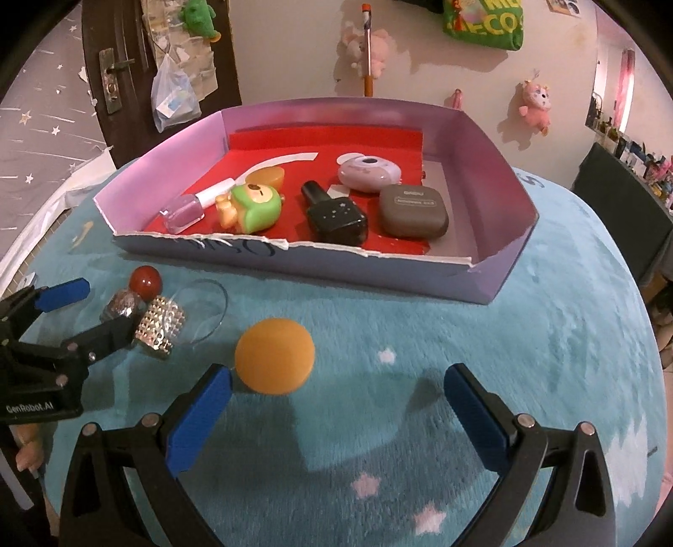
Q1. How far is the black polish bottle seen at (336, 213) from where the picture was taken?
A1. The black polish bottle seen at (336, 213) sits 0.161 m from the camera.

Q2. Estimate how far the black polish bottle seen at (336, 213) lies from the pink nail polish seen at (186, 210) in the physical scene.
A2. The direct distance between the pink nail polish seen at (186, 210) and the black polish bottle seen at (336, 213) works out to 0.130 m.

Q3. Which is further off, the grey case seen at (414, 208) or the purple cardboard box seen at (295, 257)?
A3. Given the grey case seen at (414, 208) and the purple cardboard box seen at (295, 257), the farther one from the lens is the grey case.

Q4. The orange ball seen at (274, 356) closer than 0.2 m to the lens?
A4. Yes.

Q5. What's the straight distance from the grey case seen at (414, 208) over to the orange disc seen at (268, 176)?
A5. From the grey case seen at (414, 208) to the orange disc seen at (268, 176) it is 0.131 m.

Q6. In three-dimensional space, how far apart are the orange ball seen at (274, 356) and the spot at pixel (250, 270)?
A6. The orange ball seen at (274, 356) and the spot at pixel (250, 270) sit about 0.075 m from each other.

